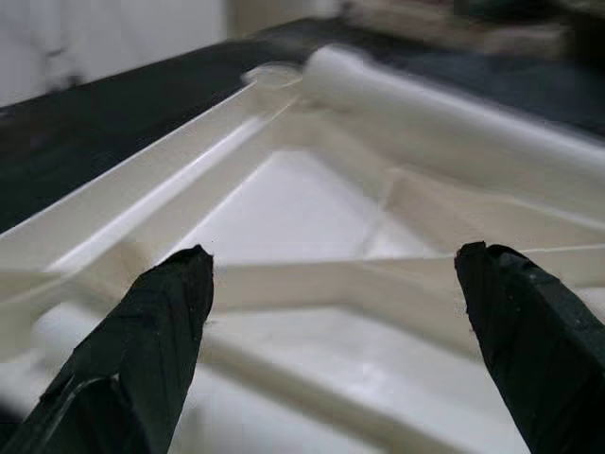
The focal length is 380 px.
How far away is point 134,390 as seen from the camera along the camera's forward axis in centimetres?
6.2

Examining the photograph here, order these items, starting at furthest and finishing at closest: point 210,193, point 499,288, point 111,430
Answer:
1. point 210,193
2. point 499,288
3. point 111,430

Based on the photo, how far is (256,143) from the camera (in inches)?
12.38

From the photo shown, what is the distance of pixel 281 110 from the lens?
348mm

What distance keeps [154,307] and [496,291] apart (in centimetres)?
7.1

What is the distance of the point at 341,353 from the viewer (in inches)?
6.62

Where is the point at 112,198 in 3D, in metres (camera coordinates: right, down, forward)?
(-0.114, -0.014, 0.227)

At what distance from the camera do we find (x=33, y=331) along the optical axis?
154mm

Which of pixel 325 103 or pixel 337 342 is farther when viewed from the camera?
pixel 325 103

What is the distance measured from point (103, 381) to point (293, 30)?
846mm

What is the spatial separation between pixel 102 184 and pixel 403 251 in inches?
7.29

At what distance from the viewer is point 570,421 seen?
0.063 m

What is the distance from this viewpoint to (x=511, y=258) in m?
0.085

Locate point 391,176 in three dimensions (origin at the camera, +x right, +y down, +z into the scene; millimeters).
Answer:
(65, -33, 278)

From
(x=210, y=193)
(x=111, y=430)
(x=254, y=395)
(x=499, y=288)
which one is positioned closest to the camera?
(x=111, y=430)

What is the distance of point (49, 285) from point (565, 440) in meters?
0.186

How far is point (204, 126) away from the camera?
0.305 meters

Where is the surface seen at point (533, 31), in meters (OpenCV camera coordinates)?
(0.517, -0.425, 0.856)

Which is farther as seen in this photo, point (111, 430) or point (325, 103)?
point (325, 103)

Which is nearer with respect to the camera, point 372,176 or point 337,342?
point 337,342

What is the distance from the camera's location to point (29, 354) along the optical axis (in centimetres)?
15.0

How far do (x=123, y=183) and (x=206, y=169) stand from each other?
0.055 metres

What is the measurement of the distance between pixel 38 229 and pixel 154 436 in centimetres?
17.1
